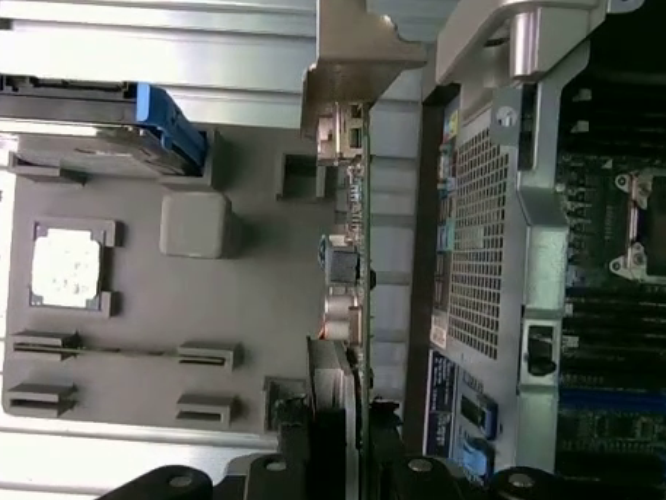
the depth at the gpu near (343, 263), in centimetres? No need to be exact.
15
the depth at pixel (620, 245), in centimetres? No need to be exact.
38
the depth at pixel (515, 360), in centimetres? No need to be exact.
23
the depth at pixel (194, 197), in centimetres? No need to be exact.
25
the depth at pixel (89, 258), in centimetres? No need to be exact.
36
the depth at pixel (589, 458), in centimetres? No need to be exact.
38
